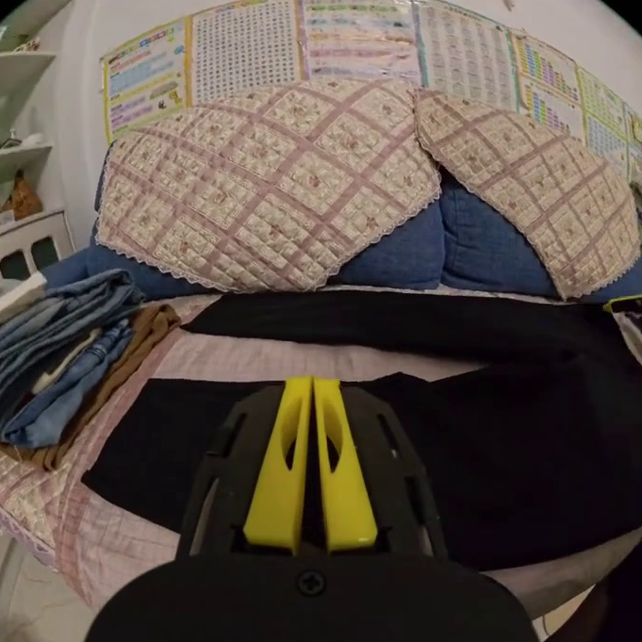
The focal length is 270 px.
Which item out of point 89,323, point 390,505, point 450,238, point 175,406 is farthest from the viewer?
point 450,238

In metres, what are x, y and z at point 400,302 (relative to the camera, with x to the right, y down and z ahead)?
(0.178, -0.046, 0.590)

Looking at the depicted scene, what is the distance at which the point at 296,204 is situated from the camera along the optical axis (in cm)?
64.9

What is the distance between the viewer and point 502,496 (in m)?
0.197

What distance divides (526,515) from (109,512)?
0.469 metres

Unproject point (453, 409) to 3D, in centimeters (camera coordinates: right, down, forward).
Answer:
(17.6, 10.9, 30.9)

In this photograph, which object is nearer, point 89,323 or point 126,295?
point 89,323

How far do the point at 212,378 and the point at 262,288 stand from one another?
1.151ft

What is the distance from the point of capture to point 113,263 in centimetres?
66.4

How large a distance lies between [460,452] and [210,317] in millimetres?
555

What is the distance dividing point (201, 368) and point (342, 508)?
1.373 ft

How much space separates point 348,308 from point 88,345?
53.8 centimetres

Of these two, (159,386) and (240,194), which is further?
(240,194)

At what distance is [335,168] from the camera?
65.1cm

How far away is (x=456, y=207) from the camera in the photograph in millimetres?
709

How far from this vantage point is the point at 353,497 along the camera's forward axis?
0.062 meters

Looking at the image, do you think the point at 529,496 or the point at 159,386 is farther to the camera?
the point at 159,386

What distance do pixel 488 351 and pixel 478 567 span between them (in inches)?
13.57

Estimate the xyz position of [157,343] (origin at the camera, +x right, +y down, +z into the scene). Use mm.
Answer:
(-345, 34, 500)

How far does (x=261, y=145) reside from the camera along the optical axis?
0.646 metres

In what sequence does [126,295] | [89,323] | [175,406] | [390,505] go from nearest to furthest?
[390,505] → [175,406] → [89,323] → [126,295]

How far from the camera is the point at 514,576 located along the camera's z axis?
131 mm

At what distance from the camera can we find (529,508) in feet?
0.585
